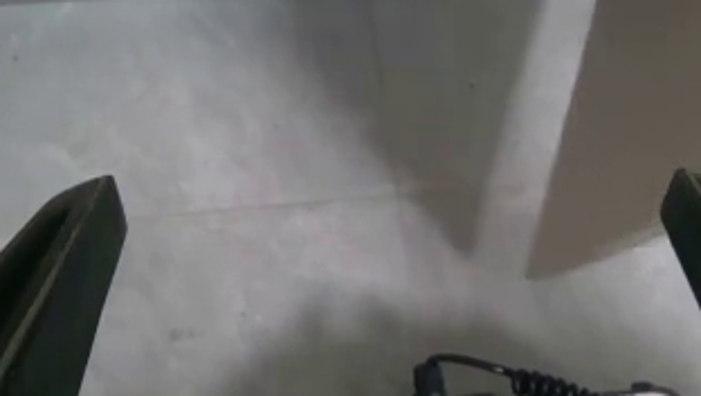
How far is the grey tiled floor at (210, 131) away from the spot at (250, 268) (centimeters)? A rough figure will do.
17cm

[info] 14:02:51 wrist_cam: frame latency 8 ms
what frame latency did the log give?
the log gave a frame latency of 8 ms.

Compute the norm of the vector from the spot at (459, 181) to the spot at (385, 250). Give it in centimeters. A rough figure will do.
13cm

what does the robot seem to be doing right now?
it doesn't seem to be handling anything, just pointing its open gripper at a mostly bare floor.

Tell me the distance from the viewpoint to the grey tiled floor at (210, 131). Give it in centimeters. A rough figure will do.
86cm

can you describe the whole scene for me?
the camera looks down at a pale grey tiled floor with some soft shadows on it. dark gripper fingers poke in from the left and right edges, and a black coiled cable shows at the bottom. there's also a plain brownish surface in the upper right.

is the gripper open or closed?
the gripper is open, with its fingers wide apart.

